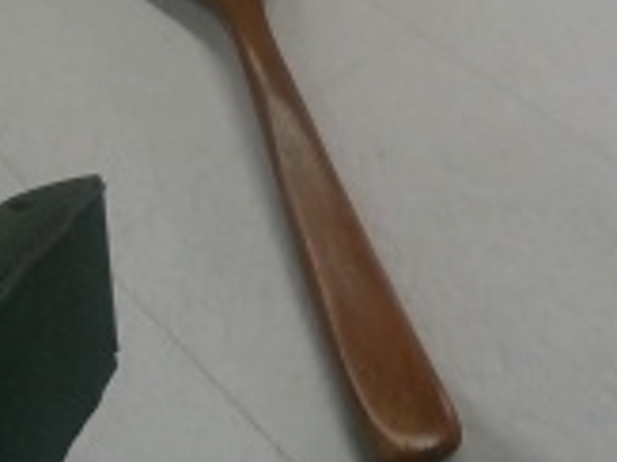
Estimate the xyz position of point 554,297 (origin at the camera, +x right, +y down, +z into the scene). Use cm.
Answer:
(4.7, 1.2, 15.5)

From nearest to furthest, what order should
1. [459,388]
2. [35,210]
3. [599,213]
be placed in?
[35,210] → [459,388] → [599,213]

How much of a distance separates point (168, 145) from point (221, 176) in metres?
0.01

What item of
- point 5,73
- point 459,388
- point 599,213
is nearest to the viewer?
point 459,388

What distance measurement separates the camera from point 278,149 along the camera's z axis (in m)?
0.17

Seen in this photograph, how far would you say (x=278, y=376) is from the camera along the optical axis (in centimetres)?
14.7

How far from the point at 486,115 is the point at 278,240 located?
2.20 inches

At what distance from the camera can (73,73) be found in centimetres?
18.8

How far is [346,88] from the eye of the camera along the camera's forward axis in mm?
185

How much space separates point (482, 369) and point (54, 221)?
0.289 feet

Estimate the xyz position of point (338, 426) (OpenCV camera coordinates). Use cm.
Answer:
(0.5, 3.3, 14.2)

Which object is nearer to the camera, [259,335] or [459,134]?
[259,335]

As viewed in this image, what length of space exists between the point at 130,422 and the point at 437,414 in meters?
0.05

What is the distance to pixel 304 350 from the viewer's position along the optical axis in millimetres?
150

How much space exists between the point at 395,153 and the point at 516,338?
4.8 centimetres

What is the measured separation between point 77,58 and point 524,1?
0.11 metres

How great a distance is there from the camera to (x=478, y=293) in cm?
15.5

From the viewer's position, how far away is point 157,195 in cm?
16.9

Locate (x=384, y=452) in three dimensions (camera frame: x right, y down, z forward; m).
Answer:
(0.012, 0.036, 0.135)

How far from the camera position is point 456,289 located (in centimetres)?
15.6

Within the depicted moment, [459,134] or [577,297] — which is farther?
[459,134]

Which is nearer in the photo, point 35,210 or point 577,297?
point 35,210

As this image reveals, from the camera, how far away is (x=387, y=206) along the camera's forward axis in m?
0.17
